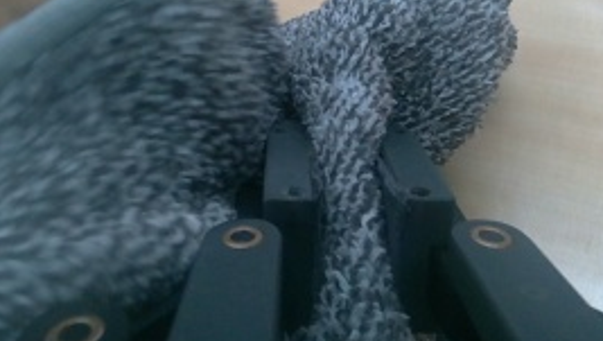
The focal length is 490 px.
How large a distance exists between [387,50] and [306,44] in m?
0.017

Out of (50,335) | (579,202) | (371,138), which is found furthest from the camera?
(579,202)

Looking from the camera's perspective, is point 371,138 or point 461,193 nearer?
point 371,138

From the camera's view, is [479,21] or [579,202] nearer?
[479,21]

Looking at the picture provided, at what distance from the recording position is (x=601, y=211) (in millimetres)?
132

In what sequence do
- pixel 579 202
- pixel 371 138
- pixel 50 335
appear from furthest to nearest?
1. pixel 579 202
2. pixel 371 138
3. pixel 50 335

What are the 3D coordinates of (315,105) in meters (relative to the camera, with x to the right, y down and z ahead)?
(0.003, -0.013, 0.094)

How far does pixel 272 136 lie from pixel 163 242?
0.031m

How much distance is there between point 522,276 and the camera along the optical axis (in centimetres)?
6.4

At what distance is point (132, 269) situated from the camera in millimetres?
69

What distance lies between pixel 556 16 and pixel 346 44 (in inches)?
4.34

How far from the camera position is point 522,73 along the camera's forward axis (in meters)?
0.159

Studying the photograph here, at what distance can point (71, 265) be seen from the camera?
0.067 m

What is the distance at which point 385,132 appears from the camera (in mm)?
95

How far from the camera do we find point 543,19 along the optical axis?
6.55 inches

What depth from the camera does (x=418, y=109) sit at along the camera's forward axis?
0.109 m

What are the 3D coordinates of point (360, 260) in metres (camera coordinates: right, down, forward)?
(0.009, 0.014, 0.079)

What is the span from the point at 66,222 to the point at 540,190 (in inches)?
4.79

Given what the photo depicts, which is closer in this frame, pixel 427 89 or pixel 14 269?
pixel 14 269

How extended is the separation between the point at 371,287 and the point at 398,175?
0.018 meters

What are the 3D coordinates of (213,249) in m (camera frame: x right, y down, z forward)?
(-0.012, 0.011, 0.069)

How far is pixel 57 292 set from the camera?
65 millimetres

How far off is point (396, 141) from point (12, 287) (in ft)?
0.216
